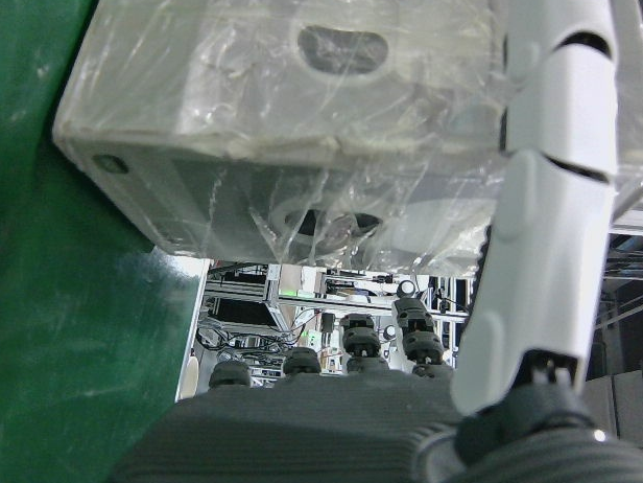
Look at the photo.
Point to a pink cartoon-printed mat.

No pink cartoon-printed mat in view, so I can't say.

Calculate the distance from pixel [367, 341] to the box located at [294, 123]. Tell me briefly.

Close to 5.3 inches.

